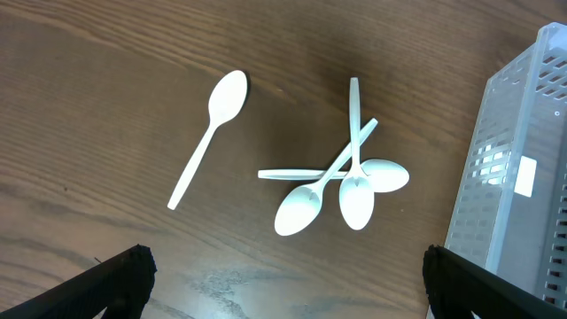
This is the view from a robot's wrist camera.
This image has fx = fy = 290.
<question>Which way should a virtual pan shift the view, right or left, so that the white handle @ column 188, row 174 drifts toward the centre?
A: right
B: left</question>
<answer>B</answer>
<question>Which side border of the image, left or right, has more space between it and the white handle @ column 188, row 174?
A: left
B: right</question>
<answer>B</answer>
<question>If this picture were rotated 90 degrees clockwise, which of the spoon @ column 227, row 97 or the white handle @ column 188, row 174 would be further left?
A: the white handle
B: the spoon</question>
<answer>A</answer>
<question>In pixel coordinates where y counts downward from the top row, which of the spoon @ column 227, row 97 or the white handle @ column 188, row 174 has the larger y value?
A: the spoon
B: the white handle</question>
<answer>B</answer>
<question>If I'm looking into the lens and want the thin pale utensil handle @ column 368, row 128 moved next to the spoon @ column 227, row 97, do I move it to my right or left?
A: left
B: right</question>
<answer>B</answer>
<question>From the camera's view, does putting your hand on the right side of the thin pale utensil handle @ column 368, row 128 and pushing move the thin pale utensil handle @ column 368, row 128 toward the spoon @ column 227, row 97?
A: no
B: yes</question>
<answer>B</answer>
